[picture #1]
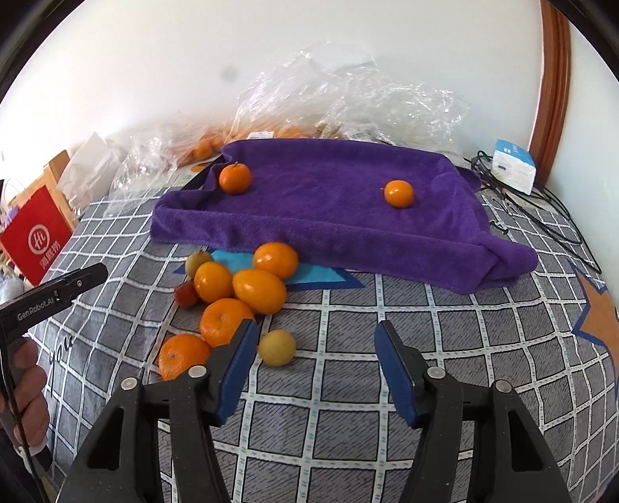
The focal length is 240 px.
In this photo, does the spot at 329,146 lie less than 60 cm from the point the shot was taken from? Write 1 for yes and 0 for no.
1
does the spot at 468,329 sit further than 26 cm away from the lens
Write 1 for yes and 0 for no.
0
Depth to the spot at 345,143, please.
33.3 cm
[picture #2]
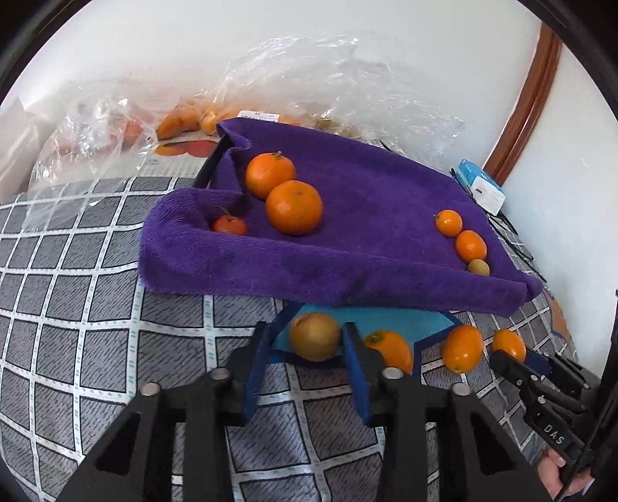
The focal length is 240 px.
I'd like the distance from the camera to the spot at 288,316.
13.5 cm
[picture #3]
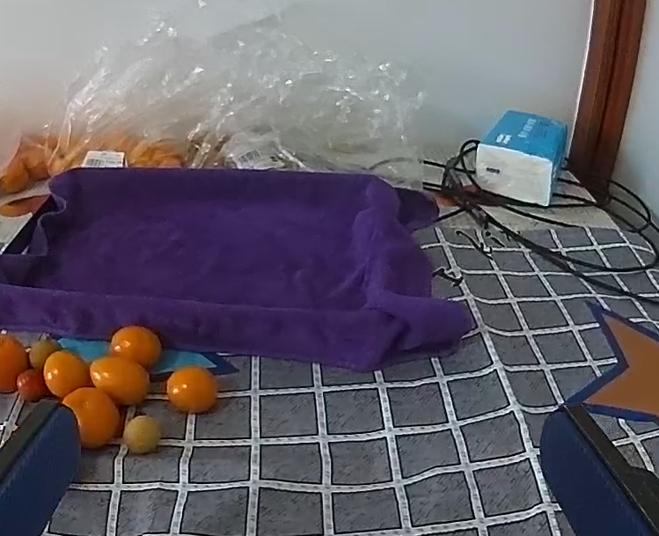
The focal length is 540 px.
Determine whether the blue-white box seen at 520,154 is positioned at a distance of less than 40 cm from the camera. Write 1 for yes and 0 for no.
0
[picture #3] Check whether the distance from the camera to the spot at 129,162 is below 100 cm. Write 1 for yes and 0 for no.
1
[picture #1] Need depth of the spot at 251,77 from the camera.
40.3 cm
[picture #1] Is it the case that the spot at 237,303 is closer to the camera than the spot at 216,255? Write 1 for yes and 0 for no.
1
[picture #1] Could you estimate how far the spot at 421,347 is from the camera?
14.9 cm
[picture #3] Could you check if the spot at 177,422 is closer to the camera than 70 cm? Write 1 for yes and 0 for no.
1
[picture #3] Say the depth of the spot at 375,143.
61.6 cm
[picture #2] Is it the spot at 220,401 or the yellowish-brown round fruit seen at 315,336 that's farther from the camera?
the yellowish-brown round fruit seen at 315,336
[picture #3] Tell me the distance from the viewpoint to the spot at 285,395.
35.6 cm
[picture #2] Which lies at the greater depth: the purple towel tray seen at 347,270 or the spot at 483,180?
the spot at 483,180
